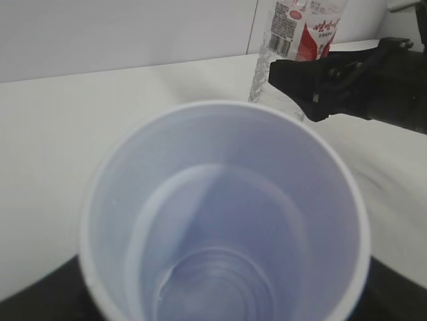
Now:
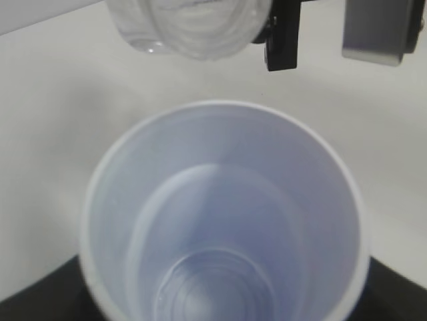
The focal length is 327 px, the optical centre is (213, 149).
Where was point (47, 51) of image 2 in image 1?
[176, 89]
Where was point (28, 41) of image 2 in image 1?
[162, 77]
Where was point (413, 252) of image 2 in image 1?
out of view
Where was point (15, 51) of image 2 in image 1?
[150, 83]
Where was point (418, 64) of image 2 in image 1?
out of view
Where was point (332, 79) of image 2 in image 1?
out of view
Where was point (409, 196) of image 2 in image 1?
out of view
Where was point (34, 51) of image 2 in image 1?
[165, 86]
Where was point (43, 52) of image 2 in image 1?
[172, 89]
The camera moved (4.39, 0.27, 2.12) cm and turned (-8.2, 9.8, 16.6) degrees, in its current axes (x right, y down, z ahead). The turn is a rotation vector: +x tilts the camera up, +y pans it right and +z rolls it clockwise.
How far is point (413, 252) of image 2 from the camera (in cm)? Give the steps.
In image 1: out of view, so can't triangulate
Depth ≈ 24.2 cm
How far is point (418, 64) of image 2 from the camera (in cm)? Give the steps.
In image 1: out of view, so can't triangulate
Depth ≈ 42.2 cm
